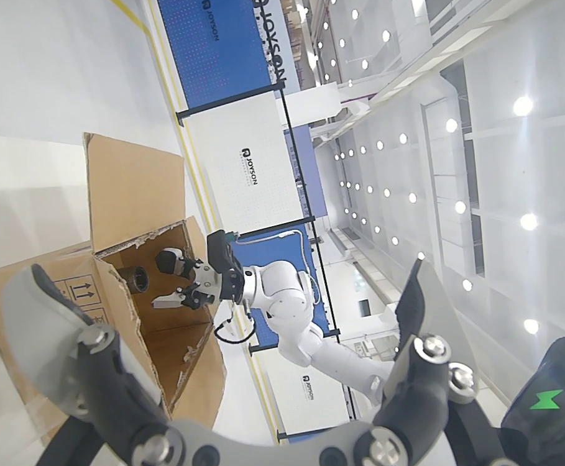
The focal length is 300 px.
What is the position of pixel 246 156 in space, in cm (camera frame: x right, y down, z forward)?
(-38.5, -80.6, 320.6)

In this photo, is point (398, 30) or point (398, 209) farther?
point (398, 209)

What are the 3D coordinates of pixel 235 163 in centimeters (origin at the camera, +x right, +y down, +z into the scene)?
(-50.8, -74.7, 322.6)

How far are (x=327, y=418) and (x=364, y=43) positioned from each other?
23.694ft

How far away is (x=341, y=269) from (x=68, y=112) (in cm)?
640.3

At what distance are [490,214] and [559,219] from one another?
1.068 meters

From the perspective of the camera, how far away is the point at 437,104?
17.618ft

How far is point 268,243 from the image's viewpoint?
3.433m

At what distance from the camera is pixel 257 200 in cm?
331.5

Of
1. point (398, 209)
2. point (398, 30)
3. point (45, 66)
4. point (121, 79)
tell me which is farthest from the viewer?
point (398, 209)

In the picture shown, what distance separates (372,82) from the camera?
612.9cm

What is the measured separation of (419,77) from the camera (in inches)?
218.97

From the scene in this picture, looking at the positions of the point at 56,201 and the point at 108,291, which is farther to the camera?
the point at 56,201

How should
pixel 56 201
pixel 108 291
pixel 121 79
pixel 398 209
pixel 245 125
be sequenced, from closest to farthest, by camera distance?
pixel 108 291 < pixel 56 201 < pixel 121 79 < pixel 245 125 < pixel 398 209

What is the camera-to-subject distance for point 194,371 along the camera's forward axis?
47.3cm

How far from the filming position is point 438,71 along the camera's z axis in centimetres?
507.8

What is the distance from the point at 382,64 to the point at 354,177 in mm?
2558

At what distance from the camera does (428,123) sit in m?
5.701

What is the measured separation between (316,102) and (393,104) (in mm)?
1811

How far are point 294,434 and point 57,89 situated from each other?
450.4 cm

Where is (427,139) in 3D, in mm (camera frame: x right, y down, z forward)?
(2761, -1774, 5792)

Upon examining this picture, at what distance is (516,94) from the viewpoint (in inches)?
157.54
